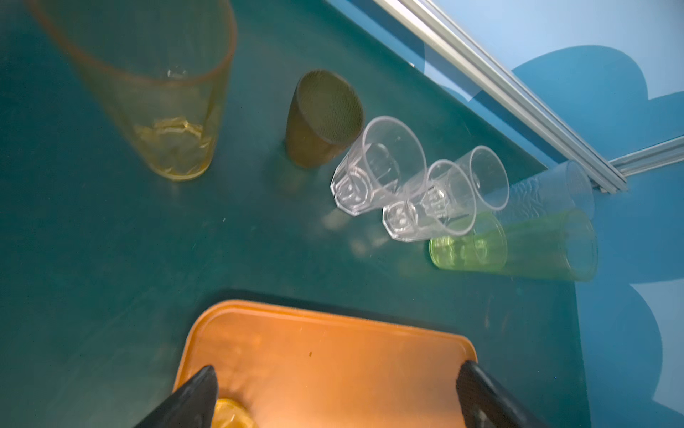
For it to be horizontally centred in the picture, the tall amber tumbler at 148,91 would have to travel to the right.
In this shot, the vertical image direction of the orange tray at 312,369 with respect to the tall amber tumbler at 148,91 is down.
Horizontal side of the fingertips where the orange tray at 312,369 appears: left
